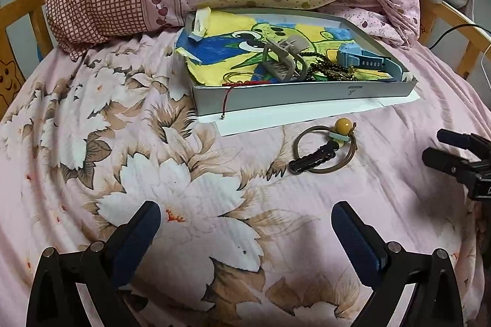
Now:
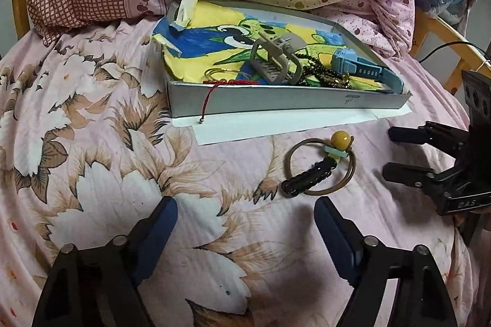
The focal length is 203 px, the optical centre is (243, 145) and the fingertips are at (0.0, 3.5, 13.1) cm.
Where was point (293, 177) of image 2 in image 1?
[300, 158]
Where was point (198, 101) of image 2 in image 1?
[219, 101]
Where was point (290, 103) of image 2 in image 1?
[298, 97]
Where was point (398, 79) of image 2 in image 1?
[398, 68]
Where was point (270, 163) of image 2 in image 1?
[281, 147]
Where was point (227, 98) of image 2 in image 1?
[242, 97]
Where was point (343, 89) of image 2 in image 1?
[345, 81]
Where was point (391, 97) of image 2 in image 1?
[394, 85]
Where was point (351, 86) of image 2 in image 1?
[356, 78]
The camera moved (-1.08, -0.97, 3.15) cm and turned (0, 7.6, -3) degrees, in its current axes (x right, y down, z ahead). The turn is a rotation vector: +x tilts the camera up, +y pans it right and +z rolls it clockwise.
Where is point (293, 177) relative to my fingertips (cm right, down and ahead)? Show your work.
In image 1: (300, 158)
Lens distortion: small
Corrected for the turn = (300, 158) rotated by (0, -7.6, 3) degrees = (271, 160)
Disparity in x = 271 - 293 = -22 px
Pixels from centre = 271 - 243 = 28 px
Depth = (focal length * move right - pixels from centre * move ahead) / disparity = (203 * (-1.08) - 28 * 3.15) / (-22) = (-219.24 - 88.2) / (-22) = -307.44 / (-22) = 14.0 cm
Right of the camera ~ 3.6 cm
Down from the camera ~ 2.3 cm
From the fingertips = (right, down, depth) - fingertips = (3.6, 2.3, 14.0) - (0.0, 3.5, 13.1) = (3.6, -1.2, 0.9) cm
Would the fingertips close on that exact spot? maybe
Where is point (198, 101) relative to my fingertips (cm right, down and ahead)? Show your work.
In image 1: (219, 101)
Lens distortion: small
Corrected for the turn = (219, 101) rotated by (0, -7.6, 3) degrees = (194, 98)
Disparity in x = 194 - 198 = -4 px, too small to triangulate
Estimated depth ~ 15.2 cm
Right of the camera ~ -3.5 cm
Down from the camera ~ -3.4 cm
From the fingertips = (right, down, depth) - fingertips = (-3.5, -3.4, 15.2) - (0.0, 3.5, 13.1) = (-3.5, -6.9, 2.1) cm
Would the fingertips close on that exact spot? no
